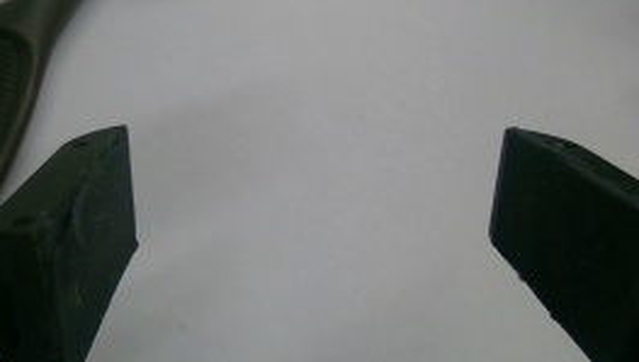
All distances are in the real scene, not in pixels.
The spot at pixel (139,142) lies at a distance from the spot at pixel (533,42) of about 23.3 cm.
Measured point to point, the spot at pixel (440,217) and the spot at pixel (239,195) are 8.7 cm apart.
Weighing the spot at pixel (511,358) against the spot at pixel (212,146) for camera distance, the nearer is the spot at pixel (212,146).
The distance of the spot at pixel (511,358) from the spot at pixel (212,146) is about 13.8 cm.
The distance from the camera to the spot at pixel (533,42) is 30.6 cm.
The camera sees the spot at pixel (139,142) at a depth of 17.1 cm.
